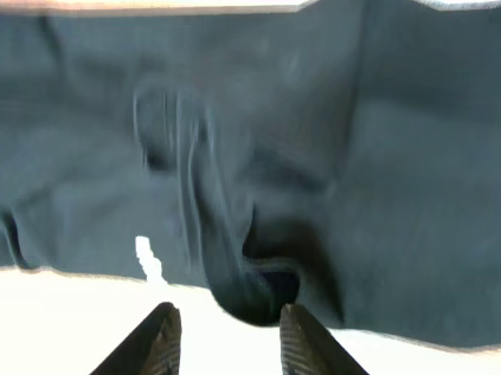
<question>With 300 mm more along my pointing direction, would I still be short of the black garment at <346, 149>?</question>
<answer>nope</answer>
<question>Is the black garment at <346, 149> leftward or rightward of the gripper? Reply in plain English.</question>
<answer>Relative to the gripper, the black garment at <346, 149> is on the right.</answer>
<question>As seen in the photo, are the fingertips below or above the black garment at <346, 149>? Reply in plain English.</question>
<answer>In the photo, the fingertips are below the black garment at <346, 149>.</answer>
